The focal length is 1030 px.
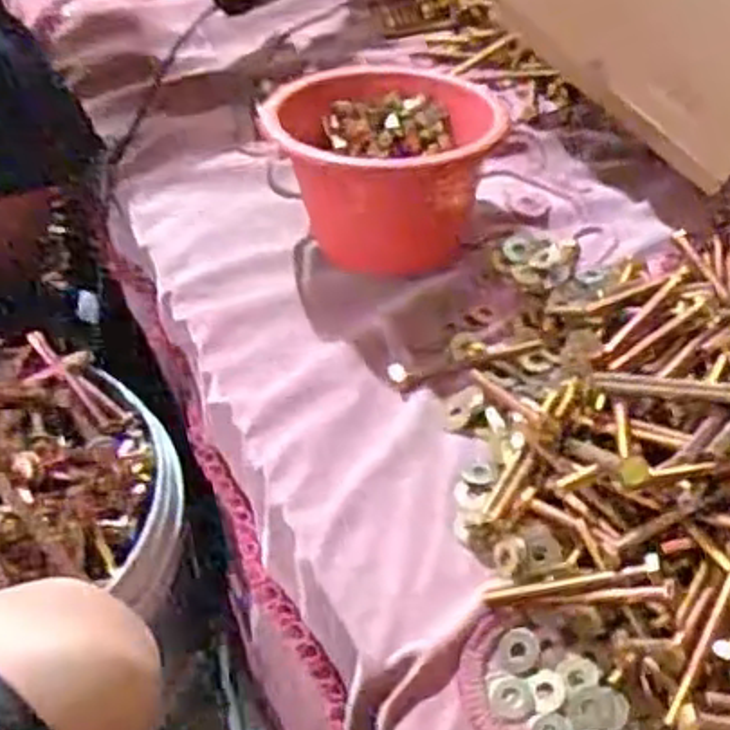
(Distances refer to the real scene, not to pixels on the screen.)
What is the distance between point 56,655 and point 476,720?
22.2cm

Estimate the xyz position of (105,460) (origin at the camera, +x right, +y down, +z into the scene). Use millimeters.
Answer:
(-187, 71, 799)

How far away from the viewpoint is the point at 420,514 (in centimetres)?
66.0

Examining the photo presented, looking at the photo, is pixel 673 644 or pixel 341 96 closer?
pixel 673 644

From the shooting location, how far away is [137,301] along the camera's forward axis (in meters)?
1.010

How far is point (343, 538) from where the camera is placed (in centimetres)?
65.3

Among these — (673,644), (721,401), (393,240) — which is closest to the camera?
(673,644)

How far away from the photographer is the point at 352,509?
666mm

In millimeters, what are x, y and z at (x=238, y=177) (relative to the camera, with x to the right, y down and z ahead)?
(-99, -153, 868)

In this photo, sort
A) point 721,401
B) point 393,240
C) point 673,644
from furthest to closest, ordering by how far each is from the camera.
1. point 393,240
2. point 721,401
3. point 673,644

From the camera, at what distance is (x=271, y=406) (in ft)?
2.360

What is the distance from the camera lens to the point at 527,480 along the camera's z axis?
0.639m

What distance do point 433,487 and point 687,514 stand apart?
0.555 feet

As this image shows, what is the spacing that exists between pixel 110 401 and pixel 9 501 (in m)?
0.123

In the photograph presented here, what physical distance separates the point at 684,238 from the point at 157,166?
0.448 m

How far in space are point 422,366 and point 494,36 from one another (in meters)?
0.404

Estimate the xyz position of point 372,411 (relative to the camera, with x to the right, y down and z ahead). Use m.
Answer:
(0.007, 0.032, 0.713)

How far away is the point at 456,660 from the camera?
1.945 feet

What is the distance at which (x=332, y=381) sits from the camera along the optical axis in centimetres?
72.5

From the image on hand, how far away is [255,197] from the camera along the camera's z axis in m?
0.859

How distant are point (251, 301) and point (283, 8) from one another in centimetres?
37.4
